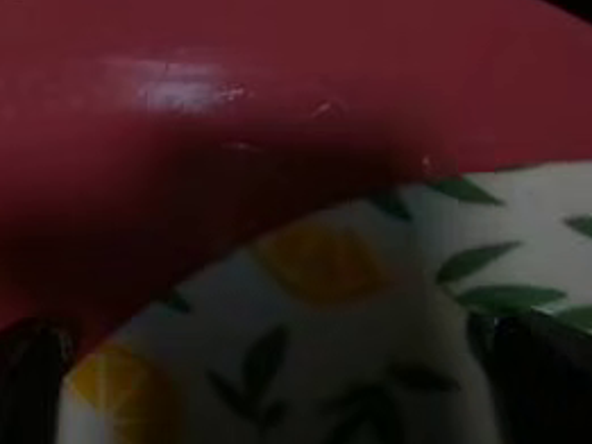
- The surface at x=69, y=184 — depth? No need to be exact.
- 14 centimeters
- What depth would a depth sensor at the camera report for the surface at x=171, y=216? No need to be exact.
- 13 centimeters
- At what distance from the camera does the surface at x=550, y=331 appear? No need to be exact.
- 10 centimeters
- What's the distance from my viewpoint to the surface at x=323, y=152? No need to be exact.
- 13 centimeters
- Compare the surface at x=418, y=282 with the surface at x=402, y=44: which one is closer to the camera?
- The surface at x=418, y=282
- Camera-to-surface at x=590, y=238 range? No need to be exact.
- 11 centimeters
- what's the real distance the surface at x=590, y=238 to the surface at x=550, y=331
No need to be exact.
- 2 centimeters
